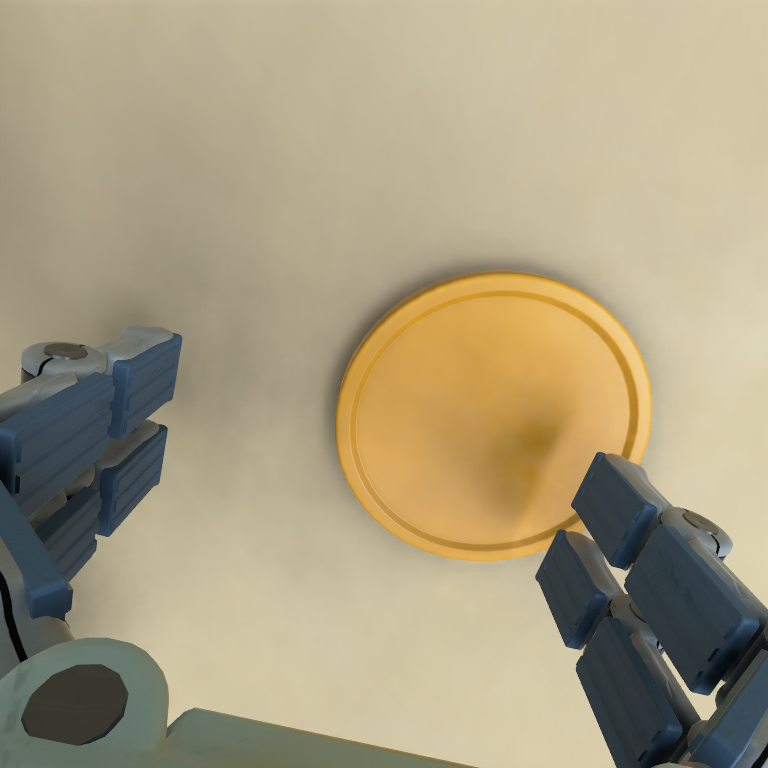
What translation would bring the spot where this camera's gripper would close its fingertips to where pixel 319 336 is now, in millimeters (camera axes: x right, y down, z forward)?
(-18, -40, 16)

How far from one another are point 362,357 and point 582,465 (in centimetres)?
8.4

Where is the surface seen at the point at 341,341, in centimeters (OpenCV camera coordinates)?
(-1.4, -1.4, 16.3)

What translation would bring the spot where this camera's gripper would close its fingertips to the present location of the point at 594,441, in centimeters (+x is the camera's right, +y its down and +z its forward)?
(7.3, -0.5, 2.0)

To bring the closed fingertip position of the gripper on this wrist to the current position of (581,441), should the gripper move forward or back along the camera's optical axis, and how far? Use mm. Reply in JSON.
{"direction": "forward", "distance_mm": 20}

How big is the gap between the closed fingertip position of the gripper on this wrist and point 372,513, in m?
0.04

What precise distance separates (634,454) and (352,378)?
0.10 metres

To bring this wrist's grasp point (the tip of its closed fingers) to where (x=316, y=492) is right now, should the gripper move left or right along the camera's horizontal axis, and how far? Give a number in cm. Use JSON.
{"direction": "left", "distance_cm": 2.2}

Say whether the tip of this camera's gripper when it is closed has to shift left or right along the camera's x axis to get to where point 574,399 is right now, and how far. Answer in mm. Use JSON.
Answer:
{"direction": "right", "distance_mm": 65}

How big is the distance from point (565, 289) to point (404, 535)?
0.10m

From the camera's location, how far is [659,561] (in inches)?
4.31

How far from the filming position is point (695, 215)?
5.86 inches

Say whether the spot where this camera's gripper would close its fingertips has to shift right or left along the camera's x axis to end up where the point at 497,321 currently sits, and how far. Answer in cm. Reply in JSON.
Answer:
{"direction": "right", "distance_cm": 3.8}

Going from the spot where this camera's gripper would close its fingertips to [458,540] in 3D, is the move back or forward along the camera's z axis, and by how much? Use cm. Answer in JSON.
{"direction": "forward", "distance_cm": 3.4}

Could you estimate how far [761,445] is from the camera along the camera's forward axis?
6.88 inches

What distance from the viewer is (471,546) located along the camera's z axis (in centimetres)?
18.1

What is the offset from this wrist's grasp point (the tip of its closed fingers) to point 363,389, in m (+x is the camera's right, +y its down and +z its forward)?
(-0.004, -0.022, 0.014)

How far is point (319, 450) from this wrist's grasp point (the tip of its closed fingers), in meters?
0.04

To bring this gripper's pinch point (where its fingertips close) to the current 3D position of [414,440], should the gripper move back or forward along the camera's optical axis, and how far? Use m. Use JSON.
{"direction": "forward", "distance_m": 0.020}

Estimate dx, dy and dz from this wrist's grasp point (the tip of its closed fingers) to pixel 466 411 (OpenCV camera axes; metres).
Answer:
(0.030, -0.015, 0.017)
